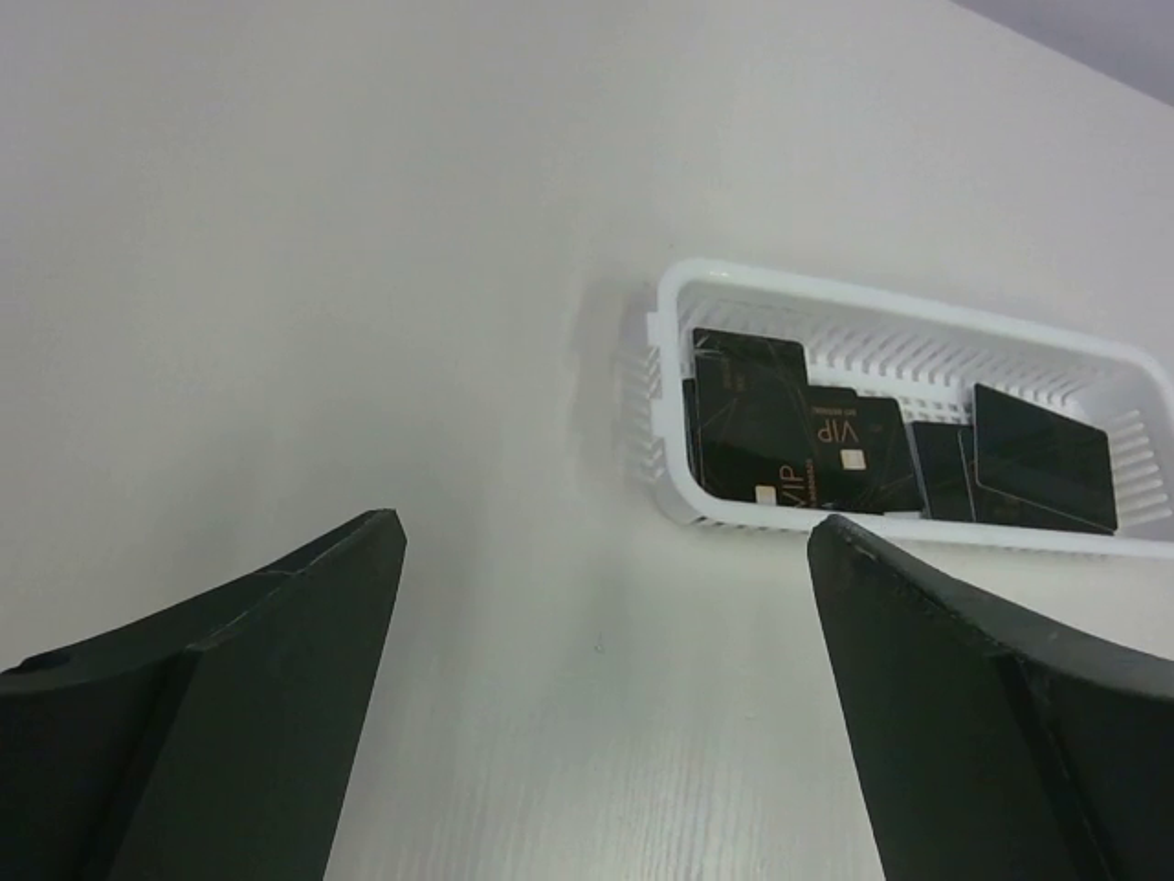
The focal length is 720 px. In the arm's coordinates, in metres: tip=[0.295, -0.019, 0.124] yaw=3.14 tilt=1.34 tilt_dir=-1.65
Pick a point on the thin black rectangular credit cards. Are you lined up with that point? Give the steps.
Thin black rectangular credit cards: at (808, 432)
Where the gripper would land, going straight down: (500, 631)
Gap right in the picture: about 0.123 m
Gap up in the picture: about 0.089 m
Picture right, in the arm's axes = (cos(yaw), sin(yaw)) = (cos(3.14), sin(3.14)) = (-1.000, 0.002)
Picture up, in the arm's axes = (-sin(yaw), cos(yaw)) = (-0.002, -1.000)
Move = gap right * picture right + gap up * picture up = 0.123 * (-1.000, 0.002) + 0.089 * (-0.002, -1.000) = (-0.123, -0.089) m
New position = tip + move = (0.295, -0.019) + (-0.123, -0.089) = (0.172, -0.108) m
Distance to move = sqrt((-0.123)^2 + (-0.089)^2) = 0.152 m
Lined up (within 0.02 m)? 0.152 >= 0.02, so no
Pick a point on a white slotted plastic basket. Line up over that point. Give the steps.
White slotted plastic basket: at (918, 309)
Where the gripper would land, going straight down: (500, 631)
Gap right in the picture: about 0.163 m
Gap up in the picture: about 0.138 m
Picture right, in the arm's axes = (cos(yaw), sin(yaw)) = (cos(3.14), sin(3.14)) = (-1.000, 0.002)
Picture up, in the arm's axes = (-sin(yaw), cos(yaw)) = (-0.002, -1.000)
Move = gap right * picture right + gap up * picture up = 0.163 * (-1.000, 0.002) + 0.138 * (-0.002, -1.000) = (-0.163, -0.138) m
New position = tip + move = (0.295, -0.019) + (-0.163, -0.138) = (0.132, -0.157) m
Distance to move = sqrt((-0.163)^2 + (-0.138)^2) = 0.214 m
Lined up to begin with (within 0.02 m)? 0.214 >= 0.02, so no
